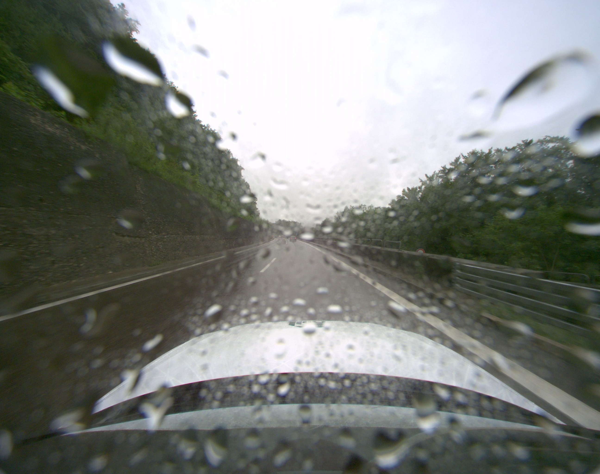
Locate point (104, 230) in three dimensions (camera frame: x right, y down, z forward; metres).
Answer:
(-7.74, -0.21, 8.68)

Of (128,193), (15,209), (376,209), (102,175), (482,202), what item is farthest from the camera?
(376,209)

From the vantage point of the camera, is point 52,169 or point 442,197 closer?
point 52,169

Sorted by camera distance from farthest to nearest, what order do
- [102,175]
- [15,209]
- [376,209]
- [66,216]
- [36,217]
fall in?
1. [376,209]
2. [102,175]
3. [66,216]
4. [36,217]
5. [15,209]

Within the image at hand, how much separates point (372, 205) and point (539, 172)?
34389mm

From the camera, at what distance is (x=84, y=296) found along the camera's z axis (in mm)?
5830

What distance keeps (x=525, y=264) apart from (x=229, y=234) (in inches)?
1021

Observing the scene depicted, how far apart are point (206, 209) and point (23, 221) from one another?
14012 millimetres

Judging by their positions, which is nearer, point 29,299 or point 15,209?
point 29,299

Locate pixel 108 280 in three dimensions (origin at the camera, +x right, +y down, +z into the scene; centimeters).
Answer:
(-721, 165, 829)

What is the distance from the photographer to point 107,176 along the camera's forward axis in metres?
9.66

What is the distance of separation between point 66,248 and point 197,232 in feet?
32.0

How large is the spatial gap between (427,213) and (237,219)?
77.1 ft

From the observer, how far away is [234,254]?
63.6 feet

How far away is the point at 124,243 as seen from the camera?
31.2 feet

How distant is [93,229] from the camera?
8205 mm

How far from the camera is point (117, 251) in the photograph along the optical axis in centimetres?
900

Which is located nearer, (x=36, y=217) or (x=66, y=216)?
(x=36, y=217)

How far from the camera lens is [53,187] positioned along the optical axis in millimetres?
7214

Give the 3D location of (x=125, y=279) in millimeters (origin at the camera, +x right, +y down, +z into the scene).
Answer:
(-6541, 1585, 8216)

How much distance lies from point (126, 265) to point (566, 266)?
29319 mm

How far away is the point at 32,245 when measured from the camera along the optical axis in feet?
20.4

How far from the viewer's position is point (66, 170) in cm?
791
